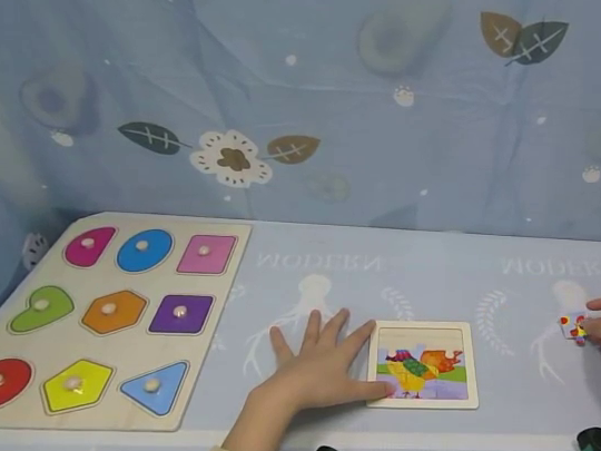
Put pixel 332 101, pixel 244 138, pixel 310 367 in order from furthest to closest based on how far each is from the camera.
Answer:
1. pixel 244 138
2. pixel 332 101
3. pixel 310 367

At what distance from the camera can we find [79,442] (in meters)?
0.513

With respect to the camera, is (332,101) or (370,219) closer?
(332,101)

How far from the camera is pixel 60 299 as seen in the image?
0.644 m

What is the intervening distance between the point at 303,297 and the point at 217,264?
0.119 m

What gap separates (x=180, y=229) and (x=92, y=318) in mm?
157

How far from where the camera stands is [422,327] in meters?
0.567

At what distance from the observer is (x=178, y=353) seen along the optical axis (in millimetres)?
572

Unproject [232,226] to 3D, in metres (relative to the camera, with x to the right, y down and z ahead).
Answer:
(-0.084, 0.001, 0.718)

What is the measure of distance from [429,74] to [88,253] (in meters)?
0.468

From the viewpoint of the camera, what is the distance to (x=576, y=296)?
1.871ft

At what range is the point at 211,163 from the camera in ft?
2.207

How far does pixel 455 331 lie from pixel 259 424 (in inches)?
9.42

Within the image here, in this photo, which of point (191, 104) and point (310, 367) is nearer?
point (310, 367)

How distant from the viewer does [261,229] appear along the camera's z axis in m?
0.710

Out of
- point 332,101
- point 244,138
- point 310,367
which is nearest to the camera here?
point 310,367

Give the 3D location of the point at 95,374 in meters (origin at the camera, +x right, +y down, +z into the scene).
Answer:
(-0.192, 0.160, 0.559)

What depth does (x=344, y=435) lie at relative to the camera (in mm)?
480

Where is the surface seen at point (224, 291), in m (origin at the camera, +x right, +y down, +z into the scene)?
(-0.084, 0.084, 0.632)

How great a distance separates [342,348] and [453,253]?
0.737 ft

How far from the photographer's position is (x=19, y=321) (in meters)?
0.628

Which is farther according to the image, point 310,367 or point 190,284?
point 190,284

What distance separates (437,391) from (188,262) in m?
0.341
